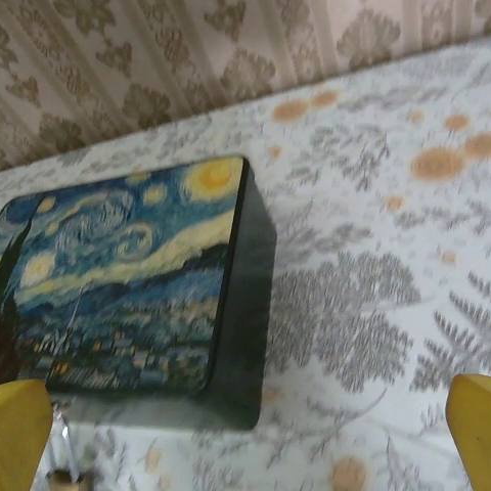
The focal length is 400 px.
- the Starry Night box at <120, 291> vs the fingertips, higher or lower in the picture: higher
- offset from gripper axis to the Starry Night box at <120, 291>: 0.079m left / 0.062m down
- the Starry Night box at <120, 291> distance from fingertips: 0.179m
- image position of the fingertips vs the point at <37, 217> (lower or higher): lower
